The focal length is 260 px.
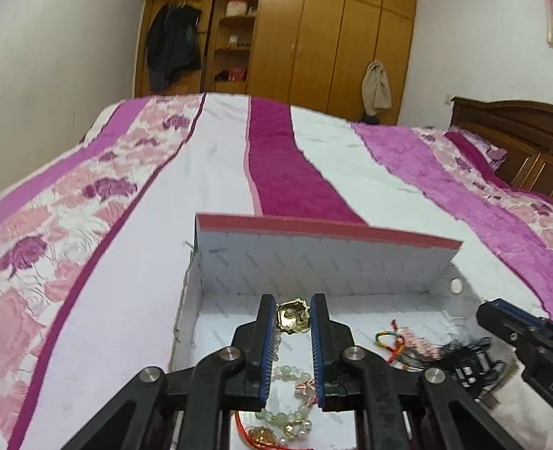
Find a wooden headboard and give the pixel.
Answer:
[551,146]

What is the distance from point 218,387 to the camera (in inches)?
2.34

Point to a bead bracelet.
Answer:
[291, 415]

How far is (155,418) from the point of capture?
49 millimetres

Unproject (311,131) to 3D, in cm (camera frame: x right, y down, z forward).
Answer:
(13.6, -36.9, 98.3)

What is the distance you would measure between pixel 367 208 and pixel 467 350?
364 millimetres

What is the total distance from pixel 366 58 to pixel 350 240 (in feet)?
8.62

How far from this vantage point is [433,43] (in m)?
1.67

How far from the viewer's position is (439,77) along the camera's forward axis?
169.4 centimetres

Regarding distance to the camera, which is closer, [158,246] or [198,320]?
[198,320]

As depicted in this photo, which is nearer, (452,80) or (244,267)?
(244,267)

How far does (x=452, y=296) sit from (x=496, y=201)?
2.594ft

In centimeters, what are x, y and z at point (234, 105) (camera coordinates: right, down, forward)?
(-18.0, -49.8, 100.7)

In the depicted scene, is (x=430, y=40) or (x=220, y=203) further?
(x=430, y=40)

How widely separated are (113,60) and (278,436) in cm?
296.3

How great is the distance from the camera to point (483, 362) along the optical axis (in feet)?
0.40

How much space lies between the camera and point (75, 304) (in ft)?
0.61

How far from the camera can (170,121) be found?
0.86 meters

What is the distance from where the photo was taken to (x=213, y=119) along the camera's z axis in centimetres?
92.0

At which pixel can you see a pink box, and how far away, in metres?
(321,228), 0.215 metres

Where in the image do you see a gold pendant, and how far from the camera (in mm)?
[293, 318], 113 mm
